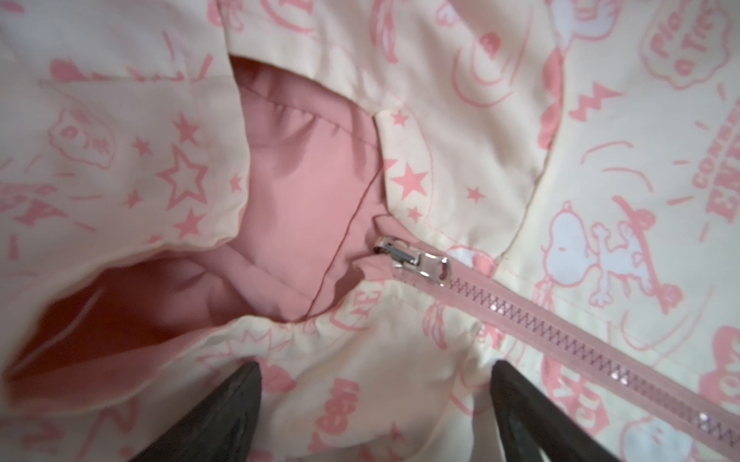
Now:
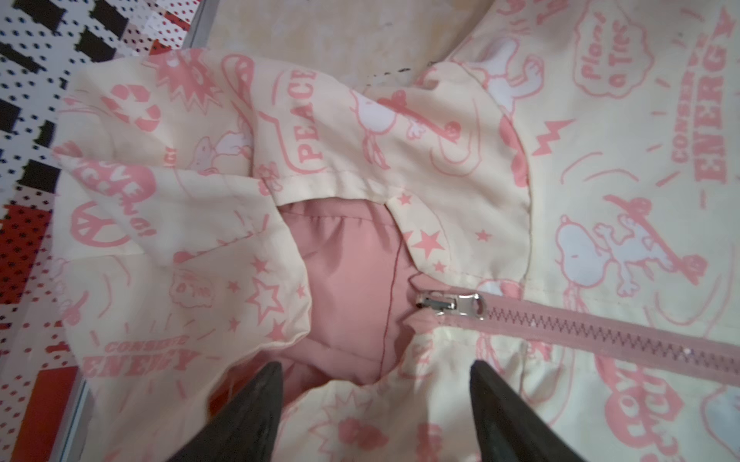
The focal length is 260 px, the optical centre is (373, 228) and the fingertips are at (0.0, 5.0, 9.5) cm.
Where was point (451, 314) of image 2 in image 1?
[410, 270]
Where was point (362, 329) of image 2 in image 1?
[301, 256]
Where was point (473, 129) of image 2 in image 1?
[514, 52]
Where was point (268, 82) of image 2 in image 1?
out of view
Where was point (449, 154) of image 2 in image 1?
[479, 66]
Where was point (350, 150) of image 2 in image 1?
[352, 13]
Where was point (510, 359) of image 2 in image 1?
[458, 336]
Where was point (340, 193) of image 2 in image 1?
[321, 76]
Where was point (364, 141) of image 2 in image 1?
[376, 3]
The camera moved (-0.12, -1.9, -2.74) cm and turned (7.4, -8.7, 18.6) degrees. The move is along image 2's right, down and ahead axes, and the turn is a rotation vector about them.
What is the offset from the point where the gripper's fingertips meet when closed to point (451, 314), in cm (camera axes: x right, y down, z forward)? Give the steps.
In image 1: (410, 270)
Lens distortion: small, but non-square pixels can throw off triangulation
Depth ~ 13.1 cm
Right of the camera ~ 3.9 cm
Down from the camera ~ 4.1 cm
From the fingertips = (right, down, depth) - fingertips = (3.9, 4.1, 13.1) - (0.0, 5.0, 9.5) = (3.9, -0.9, 3.6) cm
Is that point where the fingertips would close? no
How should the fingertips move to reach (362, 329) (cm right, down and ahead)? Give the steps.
In image 1: (301, 256)
Lens distortion: small, but non-square pixels can throw off triangulation
Depth ~ 14.5 cm
Right of the camera ~ -0.6 cm
Down from the camera ~ 5.3 cm
From the fingertips = (right, down, depth) - fingertips = (-0.6, 5.3, 14.5) - (0.0, 5.0, 9.5) = (-0.6, 0.3, 5.0) cm
Is that point where the fingertips would close? no
